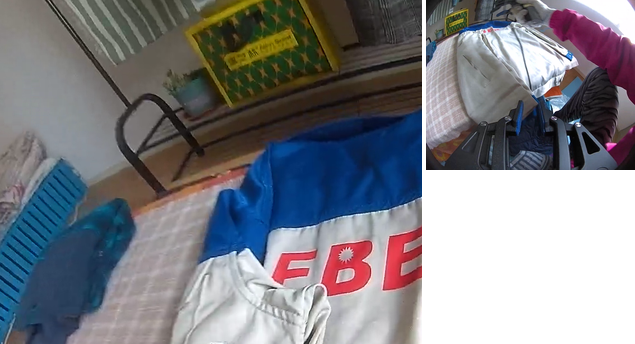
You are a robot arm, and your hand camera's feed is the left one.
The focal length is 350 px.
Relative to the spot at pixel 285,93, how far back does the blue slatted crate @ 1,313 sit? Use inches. 25.3 in
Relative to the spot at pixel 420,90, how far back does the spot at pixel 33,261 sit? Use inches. 33.8 in
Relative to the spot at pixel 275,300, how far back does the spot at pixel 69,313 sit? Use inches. 7.2 in
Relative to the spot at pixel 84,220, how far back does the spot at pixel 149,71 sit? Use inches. 35.2 in
